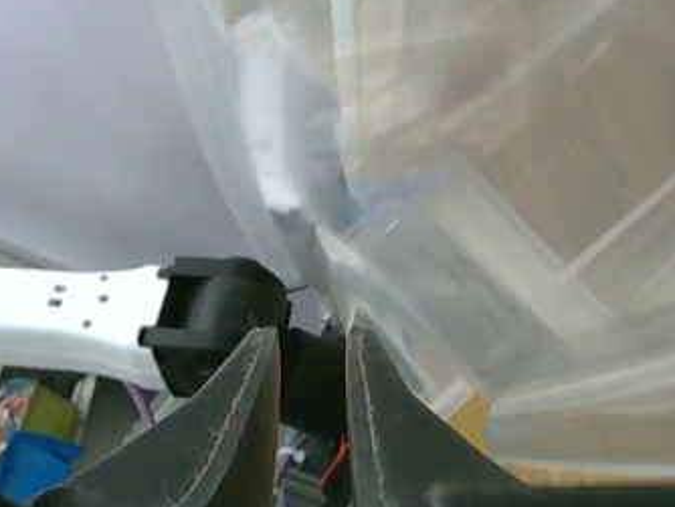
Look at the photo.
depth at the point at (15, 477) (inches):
73
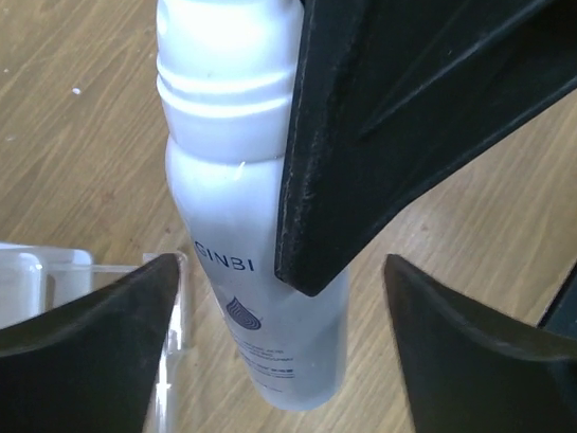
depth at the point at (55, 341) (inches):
3
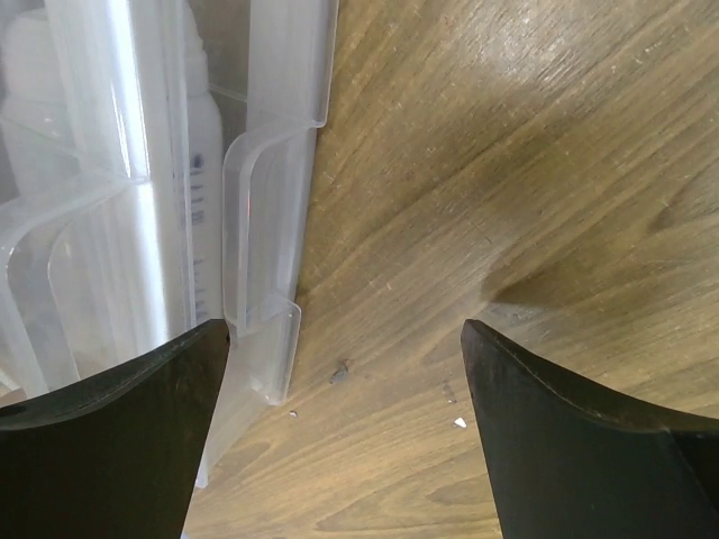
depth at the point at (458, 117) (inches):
5
